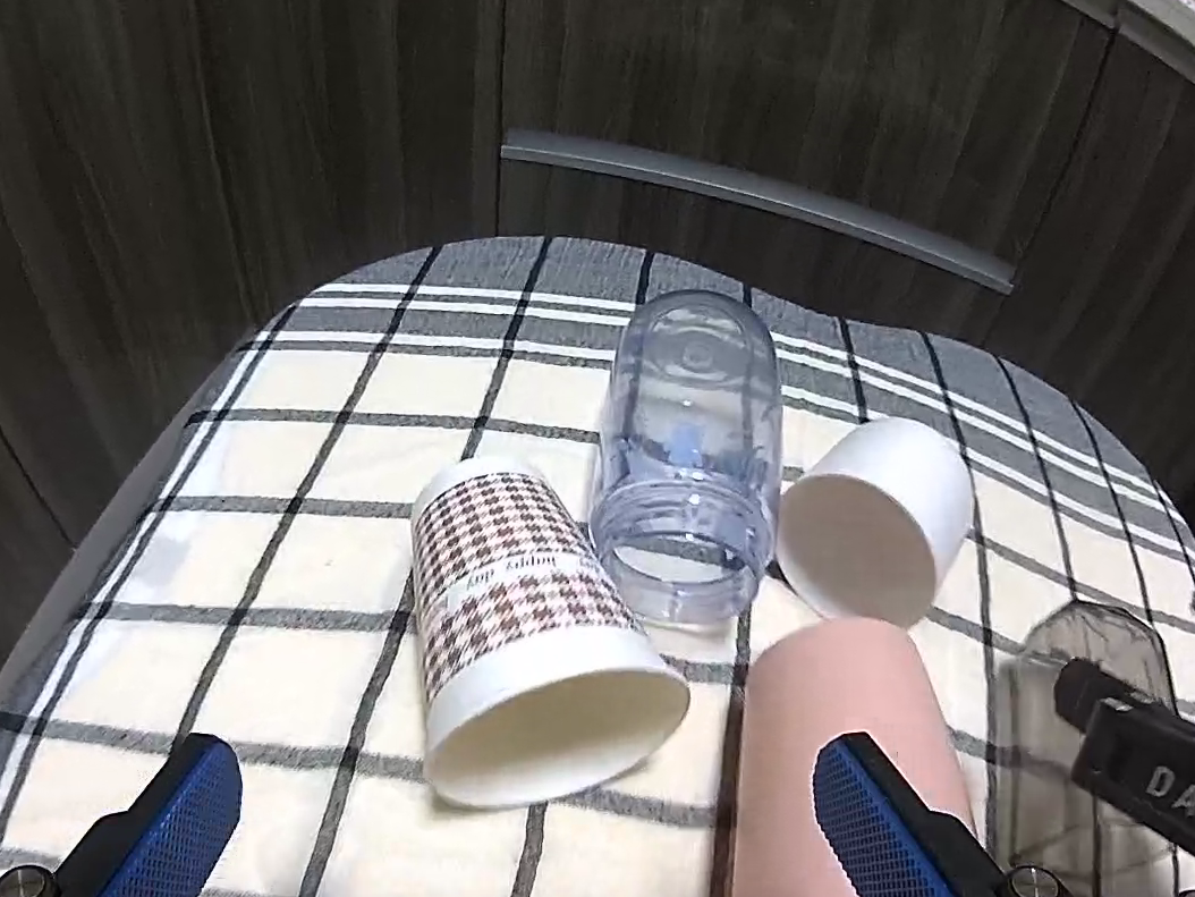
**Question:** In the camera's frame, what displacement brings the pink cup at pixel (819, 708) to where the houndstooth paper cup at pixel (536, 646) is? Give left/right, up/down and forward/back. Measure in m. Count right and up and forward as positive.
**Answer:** [-0.076, 0.020, -0.008]

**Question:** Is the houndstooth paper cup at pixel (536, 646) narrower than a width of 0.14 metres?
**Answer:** yep

